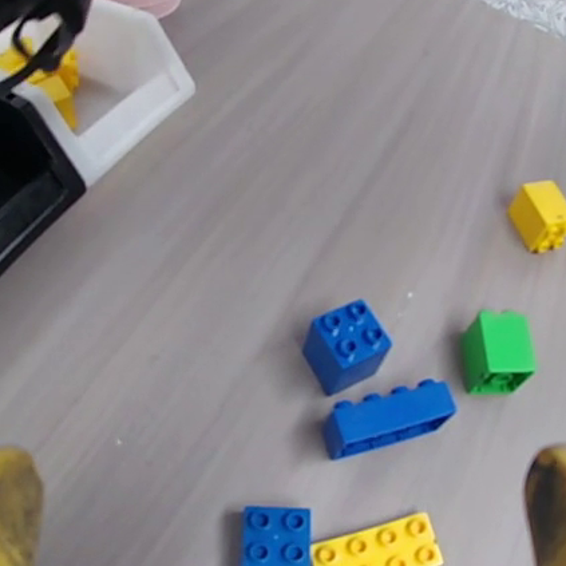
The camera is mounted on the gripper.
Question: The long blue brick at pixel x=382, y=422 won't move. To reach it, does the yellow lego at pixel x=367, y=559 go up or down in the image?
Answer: up

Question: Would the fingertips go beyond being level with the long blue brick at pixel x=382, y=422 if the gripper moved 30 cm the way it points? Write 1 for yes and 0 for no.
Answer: 1

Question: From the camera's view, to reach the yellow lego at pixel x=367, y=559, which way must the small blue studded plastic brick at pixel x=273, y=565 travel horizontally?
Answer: right

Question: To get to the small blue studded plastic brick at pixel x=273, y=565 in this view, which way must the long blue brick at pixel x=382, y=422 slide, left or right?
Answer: left

